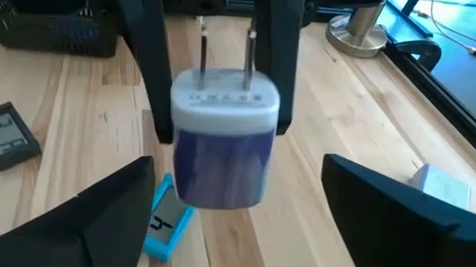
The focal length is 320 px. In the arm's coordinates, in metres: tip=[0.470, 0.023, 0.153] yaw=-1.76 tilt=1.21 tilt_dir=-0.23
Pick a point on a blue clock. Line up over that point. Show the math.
Blue clock: pixel (171, 214)
Going straight down, the gripper lands at: (246, 165)
Offset right in the picture ≈ -0.028 m
Offset up in the picture ≈ 0.064 m (measured parallel to the ground, though from here the point appears below the landing spot)
Picture right, in the arm's axes = (cos(yaw), sin(yaw)) = (cos(-1.76), sin(-1.76)) = (-0.188, -0.982)
Picture up, in the arm's axes = (-sin(yaw), cos(yaw)) = (0.982, -0.188)
Move = offset right × picture right + offset up × picture up = -0.028 × (-0.188, -0.982) + 0.064 × (0.982, -0.188) = (0.068, 0.015) m
New position = tip + move = (0.470, 0.023) + (0.068, 0.015) = (0.538, 0.038) m
Distance to move = √(0.068² + 0.015²) = 0.070 m
Lined up to begin with (within 0.02 m)? 0.070 ≥ 0.02, so no
